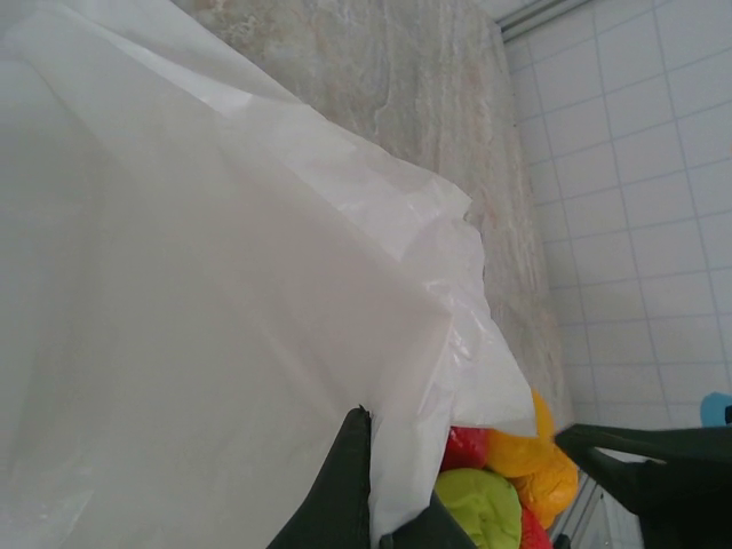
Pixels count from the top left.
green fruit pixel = (480,509)
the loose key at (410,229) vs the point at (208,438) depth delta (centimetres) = Not in the image.
